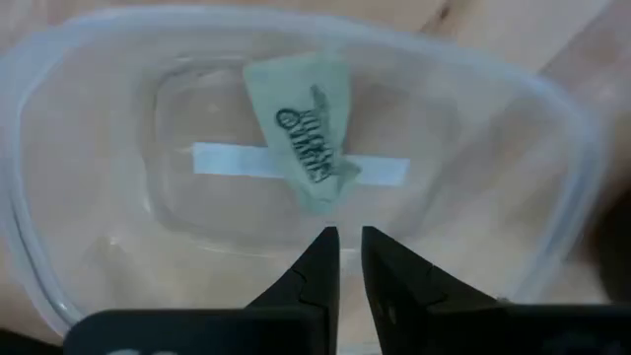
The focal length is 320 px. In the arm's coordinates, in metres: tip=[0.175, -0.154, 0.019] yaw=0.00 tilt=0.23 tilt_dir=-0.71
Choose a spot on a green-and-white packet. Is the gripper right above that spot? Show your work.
Green-and-white packet: pixel (299, 90)
Spot straight below the gripper: (335, 207)
Error right in the picture ≈ -0.014 m
Error up in the picture ≈ 0.046 m
Picture right, in the arm's axes = (cos(yaw), sin(yaw)) = (cos(0.00), sin(0.00)) = (1.000, 0.000)
Picture up, in the arm's axes = (-sin(yaw), cos(yaw)) = (0.000, 1.000)
Move = error right · picture right + error up · picture up = -0.014 · (1.000, 0.000) + 0.046 · (0.000, 1.000) = (-0.014, 0.046) m
New position = tip + move = (0.175, -0.154) + (-0.014, 0.046) = (0.161, -0.108) m
Distance to move = √((-0.014)² + 0.046²) = 0.048 m
Lined up (within 0.02 m)? 0.048 ≥ 0.02, so no
